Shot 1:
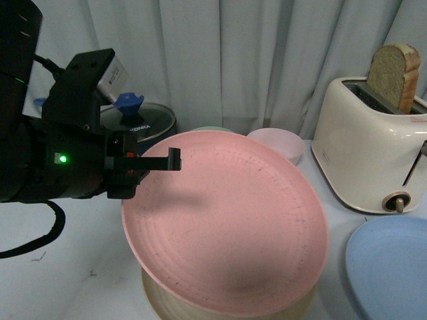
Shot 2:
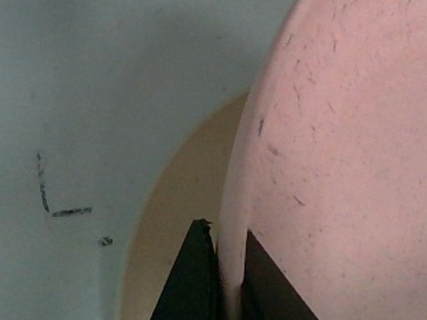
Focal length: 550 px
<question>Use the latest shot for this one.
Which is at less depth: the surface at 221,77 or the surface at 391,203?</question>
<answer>the surface at 391,203</answer>
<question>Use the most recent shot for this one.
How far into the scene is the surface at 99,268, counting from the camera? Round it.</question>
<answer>~23 cm</answer>
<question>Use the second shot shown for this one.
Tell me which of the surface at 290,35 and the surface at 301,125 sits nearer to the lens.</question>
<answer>the surface at 290,35</answer>
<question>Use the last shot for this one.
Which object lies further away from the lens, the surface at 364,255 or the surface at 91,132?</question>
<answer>the surface at 91,132</answer>
